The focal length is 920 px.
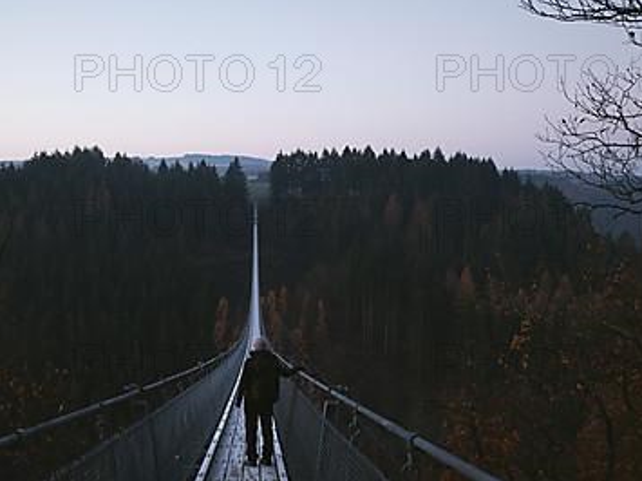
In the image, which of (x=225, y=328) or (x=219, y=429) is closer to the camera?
(x=219, y=429)

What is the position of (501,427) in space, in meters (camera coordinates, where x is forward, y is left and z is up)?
(20.28, -3.94, -4.10)

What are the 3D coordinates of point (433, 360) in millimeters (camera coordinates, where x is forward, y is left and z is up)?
(55702, -6734, -7270)

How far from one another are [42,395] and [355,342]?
44.2m

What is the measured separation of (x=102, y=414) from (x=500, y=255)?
52.7m

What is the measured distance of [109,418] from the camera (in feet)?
17.4

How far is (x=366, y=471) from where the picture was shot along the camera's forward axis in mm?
4069

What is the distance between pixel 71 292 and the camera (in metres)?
63.1

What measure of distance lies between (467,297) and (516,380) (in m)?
33.6

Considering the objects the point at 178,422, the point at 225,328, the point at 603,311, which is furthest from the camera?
the point at 225,328

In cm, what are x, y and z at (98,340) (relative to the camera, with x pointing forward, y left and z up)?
(6030, 1490, -673)

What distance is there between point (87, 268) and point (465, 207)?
32.3 metres

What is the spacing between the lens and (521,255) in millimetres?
52920

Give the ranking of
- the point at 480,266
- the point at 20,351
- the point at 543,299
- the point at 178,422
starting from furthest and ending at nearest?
the point at 480,266
the point at 20,351
the point at 543,299
the point at 178,422

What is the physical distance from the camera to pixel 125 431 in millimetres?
5119

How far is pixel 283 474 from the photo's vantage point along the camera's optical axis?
8894mm

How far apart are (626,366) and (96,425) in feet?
25.3

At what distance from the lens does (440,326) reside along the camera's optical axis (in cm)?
6006

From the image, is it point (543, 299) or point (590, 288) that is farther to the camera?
point (543, 299)

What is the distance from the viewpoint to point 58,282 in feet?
205

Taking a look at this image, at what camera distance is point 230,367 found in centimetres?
2321

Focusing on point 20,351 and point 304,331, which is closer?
point 20,351

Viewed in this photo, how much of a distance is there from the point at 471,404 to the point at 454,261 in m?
52.0
